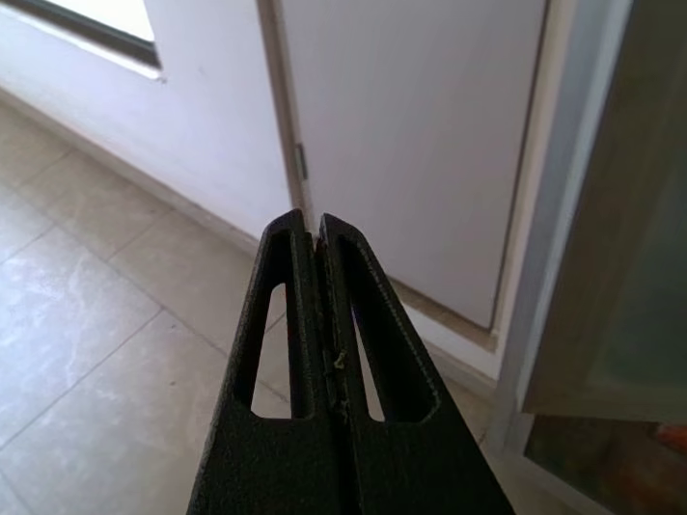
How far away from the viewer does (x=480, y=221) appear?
1.215m

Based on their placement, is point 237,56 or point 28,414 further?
point 28,414

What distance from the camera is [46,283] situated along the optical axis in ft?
6.154

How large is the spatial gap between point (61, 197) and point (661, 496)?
1.947 m

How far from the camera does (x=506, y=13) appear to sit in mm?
910

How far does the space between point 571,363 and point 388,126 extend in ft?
2.881

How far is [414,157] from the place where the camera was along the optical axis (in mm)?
1219

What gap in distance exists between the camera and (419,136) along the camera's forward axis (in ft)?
3.859

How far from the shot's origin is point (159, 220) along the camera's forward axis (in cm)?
200.6

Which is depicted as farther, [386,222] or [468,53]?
[386,222]

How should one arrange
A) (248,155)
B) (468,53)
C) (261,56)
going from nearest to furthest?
(468,53) → (261,56) → (248,155)

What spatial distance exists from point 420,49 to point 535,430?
0.674m

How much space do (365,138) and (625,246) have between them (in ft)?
3.272

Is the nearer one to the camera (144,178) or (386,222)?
(386,222)

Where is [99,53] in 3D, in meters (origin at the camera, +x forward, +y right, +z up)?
(1.721, -0.698, 0.588)

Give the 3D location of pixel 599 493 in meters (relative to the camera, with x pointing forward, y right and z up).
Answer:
(1.129, 0.430, -0.400)

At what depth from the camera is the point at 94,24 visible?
1781 millimetres

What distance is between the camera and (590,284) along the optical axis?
0.329 m

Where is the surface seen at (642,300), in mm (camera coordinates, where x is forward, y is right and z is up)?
(337, 149, -21)

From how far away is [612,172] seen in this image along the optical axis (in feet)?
0.892

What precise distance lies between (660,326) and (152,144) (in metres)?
1.732

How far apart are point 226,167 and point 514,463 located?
3.238 feet

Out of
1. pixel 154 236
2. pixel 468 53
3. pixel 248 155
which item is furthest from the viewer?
pixel 154 236
